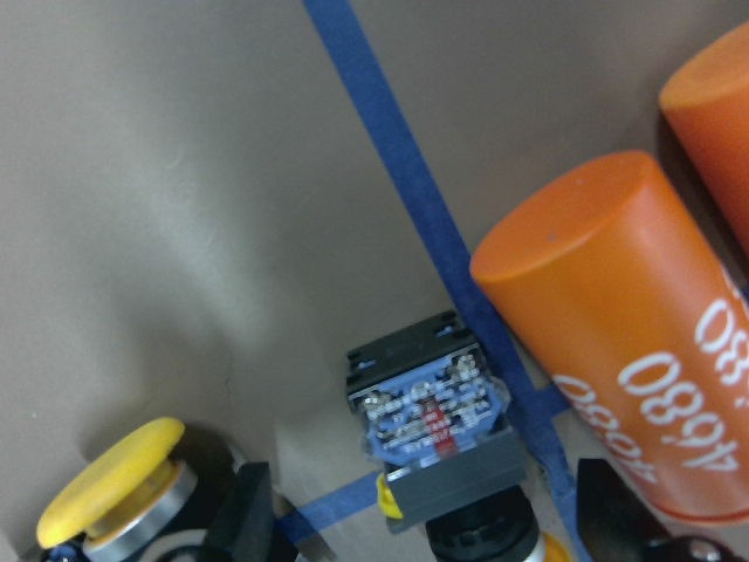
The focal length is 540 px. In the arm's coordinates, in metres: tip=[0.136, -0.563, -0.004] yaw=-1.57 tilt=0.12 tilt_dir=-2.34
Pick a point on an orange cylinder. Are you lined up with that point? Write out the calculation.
Orange cylinder: pixel (602, 272)
Where the gripper would land: (419, 477)
Error right in the image ≈ 0.029 m
Error up in the image ≈ 0.068 m
Image right, in the arm's axes = (cos(yaw), sin(yaw)) = (cos(-1.57), sin(-1.57)) = (0.001, -1.000)
Image up, in the arm's axes = (-sin(yaw), cos(yaw)) = (1.000, 0.001)
Move = error right * image right + error up * image up = 0.029 * (0.001, -1.000) + 0.068 * (1.000, 0.001) = (0.068, -0.029) m
Goal = tip + move = (0.136, -0.563) + (0.068, -0.029) = (0.204, -0.592) m
Length of the move = sqrt(0.068^2 + (-0.029)^2) = 0.074 m
Lined up (within 0.02 m)? 0.074 >= 0.02, so no
